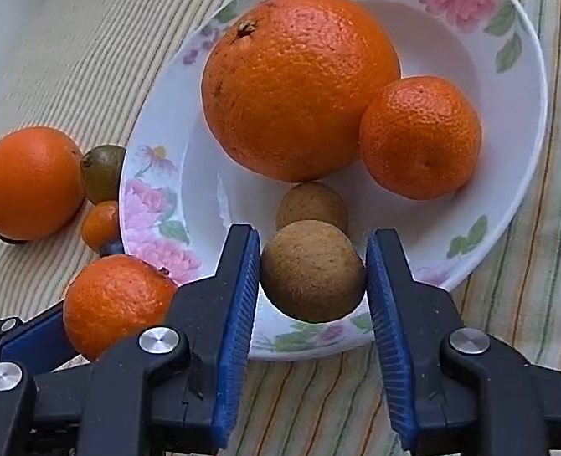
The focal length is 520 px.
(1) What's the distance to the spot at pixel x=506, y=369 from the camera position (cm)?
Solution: Its depth is about 7.6cm.
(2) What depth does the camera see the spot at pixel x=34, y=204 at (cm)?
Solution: Close to 27.0cm.
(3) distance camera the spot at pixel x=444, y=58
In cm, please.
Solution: Approximately 18.0cm.
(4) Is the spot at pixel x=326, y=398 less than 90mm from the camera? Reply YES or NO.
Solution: NO
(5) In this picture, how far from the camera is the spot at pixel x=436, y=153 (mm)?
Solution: Its depth is about 140mm.
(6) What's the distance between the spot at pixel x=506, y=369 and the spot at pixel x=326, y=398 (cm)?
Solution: 10.6cm
